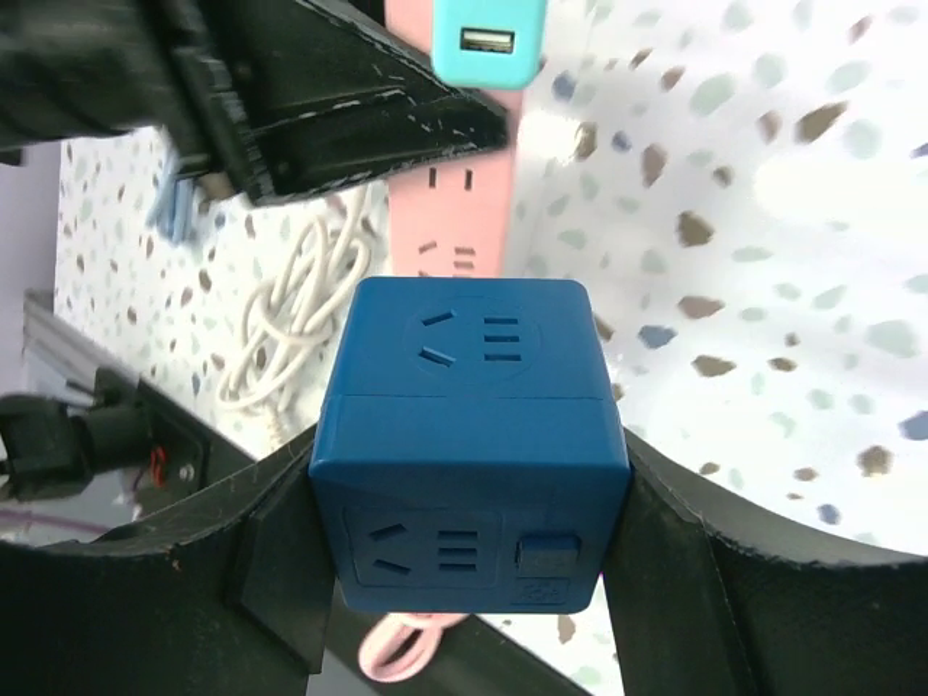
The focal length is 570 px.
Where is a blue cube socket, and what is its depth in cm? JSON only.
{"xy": [471, 474], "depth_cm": 10.0}
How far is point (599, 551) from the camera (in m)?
0.113
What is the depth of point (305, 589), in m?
0.106
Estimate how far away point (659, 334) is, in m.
0.301
